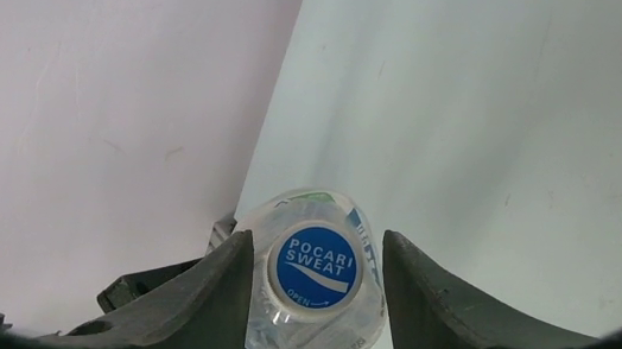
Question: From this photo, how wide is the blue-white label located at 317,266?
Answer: 2.5 centimetres

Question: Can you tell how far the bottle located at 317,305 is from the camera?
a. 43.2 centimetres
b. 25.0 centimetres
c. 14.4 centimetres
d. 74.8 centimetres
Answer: c

